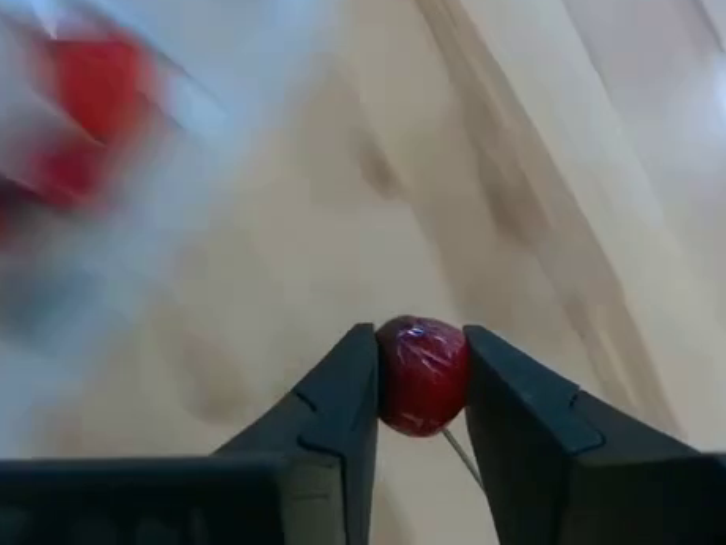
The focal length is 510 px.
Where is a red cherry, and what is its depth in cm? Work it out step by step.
Pixel: (422, 345)
Endpoints: (422, 318), (422, 435)
Span in the image = 435 − 318 = 117 px
True span ≈ 2.1 cm
Depth = focal length × true span ÷ span in the image = 510 × 2.1 ÷ 117 = 9.2 cm
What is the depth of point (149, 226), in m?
0.166
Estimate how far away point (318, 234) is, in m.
0.173
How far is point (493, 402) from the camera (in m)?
0.084
